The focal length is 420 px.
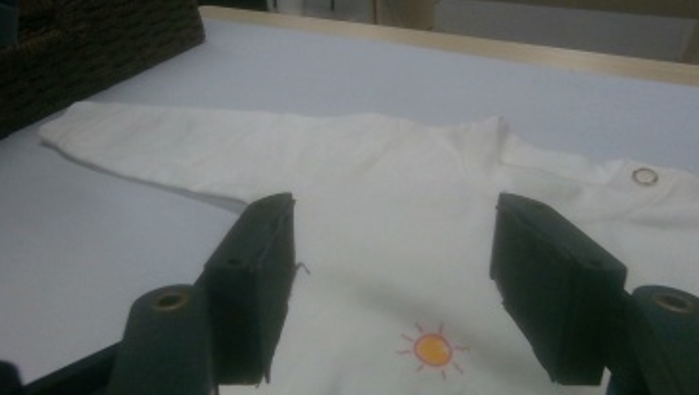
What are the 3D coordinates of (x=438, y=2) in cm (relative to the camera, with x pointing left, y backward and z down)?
(-49.4, -228.4, -107.6)

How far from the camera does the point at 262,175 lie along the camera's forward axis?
0.289m

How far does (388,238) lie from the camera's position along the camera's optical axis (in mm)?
224

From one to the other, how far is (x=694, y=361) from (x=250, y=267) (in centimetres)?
6.4

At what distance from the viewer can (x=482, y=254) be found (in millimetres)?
211

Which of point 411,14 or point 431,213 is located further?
point 411,14

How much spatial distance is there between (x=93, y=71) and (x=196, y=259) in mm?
287

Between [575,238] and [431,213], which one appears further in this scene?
[431,213]

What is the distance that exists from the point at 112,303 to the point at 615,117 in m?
0.346

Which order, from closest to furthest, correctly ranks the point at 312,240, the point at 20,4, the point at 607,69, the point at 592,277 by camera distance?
1. the point at 592,277
2. the point at 312,240
3. the point at 20,4
4. the point at 607,69

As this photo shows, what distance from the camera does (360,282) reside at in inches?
8.02

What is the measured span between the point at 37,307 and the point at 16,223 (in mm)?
89

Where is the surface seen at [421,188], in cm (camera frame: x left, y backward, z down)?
(-4.3, -24.9, -0.5)

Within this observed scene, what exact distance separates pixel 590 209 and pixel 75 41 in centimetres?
44.5

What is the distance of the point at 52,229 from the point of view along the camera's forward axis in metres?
0.268

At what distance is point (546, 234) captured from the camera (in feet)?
0.255

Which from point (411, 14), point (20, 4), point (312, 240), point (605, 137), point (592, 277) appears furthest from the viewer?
point (411, 14)

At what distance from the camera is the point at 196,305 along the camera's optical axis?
2.56 inches

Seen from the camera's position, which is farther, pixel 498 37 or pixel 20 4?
pixel 498 37

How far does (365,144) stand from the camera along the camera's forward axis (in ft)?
0.977

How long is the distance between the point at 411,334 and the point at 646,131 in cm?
23.0

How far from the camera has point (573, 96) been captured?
1.071ft

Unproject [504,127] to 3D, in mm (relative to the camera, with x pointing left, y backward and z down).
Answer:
(-104, -277, -47)
